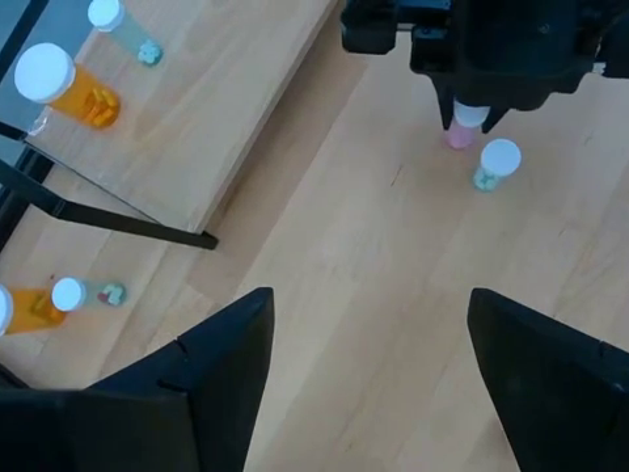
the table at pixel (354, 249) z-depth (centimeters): 36.8
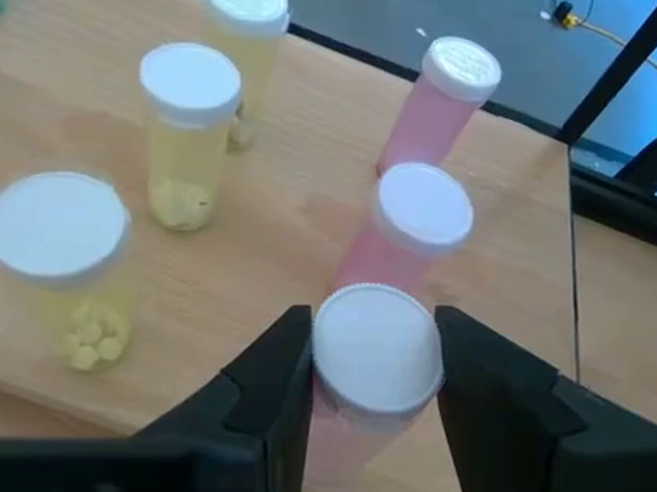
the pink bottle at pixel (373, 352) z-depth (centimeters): 9.6
